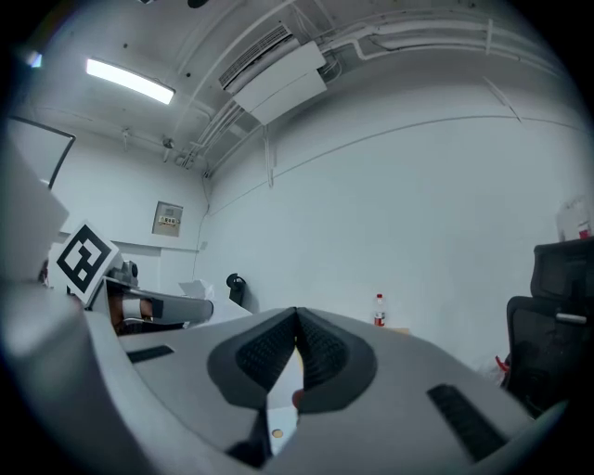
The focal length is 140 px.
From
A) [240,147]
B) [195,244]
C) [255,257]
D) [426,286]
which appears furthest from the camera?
[195,244]

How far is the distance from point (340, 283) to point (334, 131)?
4.320ft

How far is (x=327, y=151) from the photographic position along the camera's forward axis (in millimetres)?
1102

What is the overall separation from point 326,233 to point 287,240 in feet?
1.167

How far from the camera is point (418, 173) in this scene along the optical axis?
0.703 m

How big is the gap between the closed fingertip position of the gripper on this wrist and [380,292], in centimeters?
87.4

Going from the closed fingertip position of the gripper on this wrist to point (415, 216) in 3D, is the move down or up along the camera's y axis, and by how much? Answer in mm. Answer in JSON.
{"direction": "up", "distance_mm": 181}

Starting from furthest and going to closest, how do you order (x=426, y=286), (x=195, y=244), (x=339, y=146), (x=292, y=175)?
(x=195, y=244) → (x=292, y=175) → (x=339, y=146) → (x=426, y=286)

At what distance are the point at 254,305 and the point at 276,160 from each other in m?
1.590

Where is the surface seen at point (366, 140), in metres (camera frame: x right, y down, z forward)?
(0.530, -0.774, 0.920)

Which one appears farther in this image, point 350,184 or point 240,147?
point 240,147

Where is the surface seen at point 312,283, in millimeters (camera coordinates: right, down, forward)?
(96, 343, 1015)

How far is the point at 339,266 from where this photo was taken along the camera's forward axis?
926mm

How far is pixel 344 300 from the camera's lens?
871 millimetres

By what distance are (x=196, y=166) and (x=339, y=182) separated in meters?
2.612

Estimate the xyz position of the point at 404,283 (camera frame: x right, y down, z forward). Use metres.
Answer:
(0.619, 0.271, 0.692)

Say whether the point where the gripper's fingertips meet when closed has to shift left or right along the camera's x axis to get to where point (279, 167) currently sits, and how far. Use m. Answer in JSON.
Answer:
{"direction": "left", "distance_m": 0.202}

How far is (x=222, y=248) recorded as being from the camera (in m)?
1.781

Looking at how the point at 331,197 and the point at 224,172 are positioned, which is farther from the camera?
the point at 224,172

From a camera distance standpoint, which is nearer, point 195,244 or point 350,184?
point 350,184

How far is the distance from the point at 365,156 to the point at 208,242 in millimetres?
2406

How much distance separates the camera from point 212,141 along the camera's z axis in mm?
1685

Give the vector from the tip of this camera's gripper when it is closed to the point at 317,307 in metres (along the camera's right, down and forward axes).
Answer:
(0.143, 0.463, 0.857)

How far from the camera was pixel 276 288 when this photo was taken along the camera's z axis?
1.186 m

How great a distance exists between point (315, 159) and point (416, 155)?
81.1 centimetres

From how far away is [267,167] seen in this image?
1.439 meters

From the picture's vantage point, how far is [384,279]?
758mm
